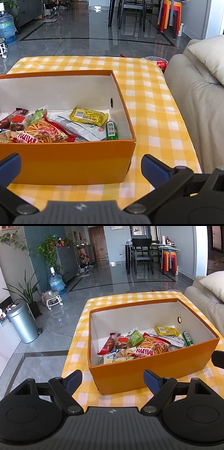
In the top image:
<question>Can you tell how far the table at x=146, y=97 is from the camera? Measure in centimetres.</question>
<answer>54.0 centimeters</answer>
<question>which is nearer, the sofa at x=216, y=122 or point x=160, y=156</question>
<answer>point x=160, y=156</answer>
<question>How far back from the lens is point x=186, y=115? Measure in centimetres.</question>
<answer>70.1 centimeters</answer>
